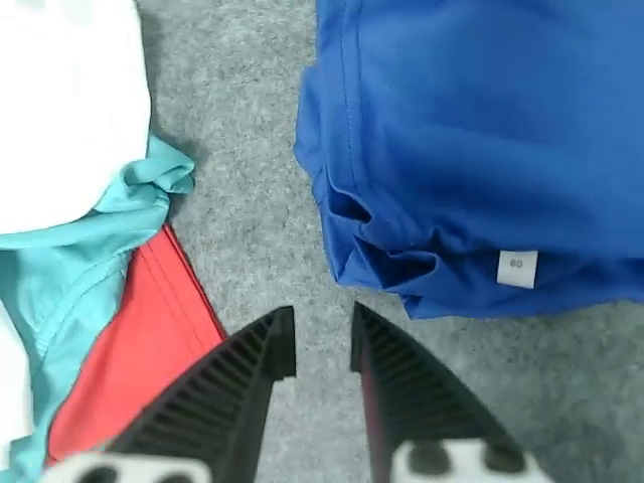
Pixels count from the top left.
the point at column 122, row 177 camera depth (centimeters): 19.5
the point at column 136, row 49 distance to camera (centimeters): 21.8
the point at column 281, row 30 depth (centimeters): 22.5
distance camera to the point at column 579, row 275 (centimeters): 18.4
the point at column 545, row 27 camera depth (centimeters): 18.6
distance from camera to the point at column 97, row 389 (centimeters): 22.9
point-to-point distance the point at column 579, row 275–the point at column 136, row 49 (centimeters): 22.2
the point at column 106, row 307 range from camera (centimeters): 22.0
